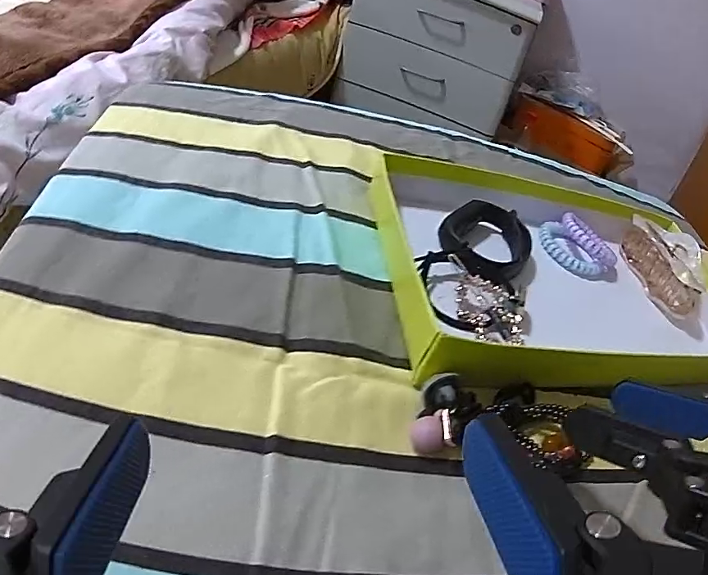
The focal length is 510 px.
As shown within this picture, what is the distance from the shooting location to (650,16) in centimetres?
110.3

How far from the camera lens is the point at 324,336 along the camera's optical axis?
22.9 centimetres

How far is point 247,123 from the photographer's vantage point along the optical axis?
1.169ft

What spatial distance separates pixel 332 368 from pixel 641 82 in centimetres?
146.6

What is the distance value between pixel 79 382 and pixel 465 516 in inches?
6.39

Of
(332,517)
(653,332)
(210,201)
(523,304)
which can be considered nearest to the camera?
(332,517)

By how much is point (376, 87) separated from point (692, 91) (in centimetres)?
97.2

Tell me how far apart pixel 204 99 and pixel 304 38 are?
2.200 ft

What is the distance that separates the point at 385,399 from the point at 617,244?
0.273 m

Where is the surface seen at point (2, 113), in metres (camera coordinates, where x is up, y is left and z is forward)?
(0.175, 0.343, 0.388)

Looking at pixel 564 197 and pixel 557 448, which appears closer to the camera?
pixel 557 448

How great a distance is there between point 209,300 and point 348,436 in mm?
90

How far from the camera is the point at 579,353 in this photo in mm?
218

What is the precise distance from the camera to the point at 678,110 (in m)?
1.216

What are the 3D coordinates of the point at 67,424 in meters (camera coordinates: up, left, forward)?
(-0.052, 0.107, 0.162)

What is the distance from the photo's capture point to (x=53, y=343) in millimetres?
185

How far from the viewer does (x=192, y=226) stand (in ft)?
0.853

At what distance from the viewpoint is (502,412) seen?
0.210 metres

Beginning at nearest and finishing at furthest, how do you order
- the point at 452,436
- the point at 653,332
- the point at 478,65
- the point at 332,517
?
the point at 332,517 → the point at 452,436 → the point at 653,332 → the point at 478,65

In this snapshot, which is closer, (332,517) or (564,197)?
(332,517)

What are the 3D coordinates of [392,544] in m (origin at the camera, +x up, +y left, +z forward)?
(-0.093, -0.016, 0.166)

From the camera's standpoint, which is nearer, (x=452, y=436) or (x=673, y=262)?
(x=452, y=436)

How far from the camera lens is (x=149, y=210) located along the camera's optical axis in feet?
0.854
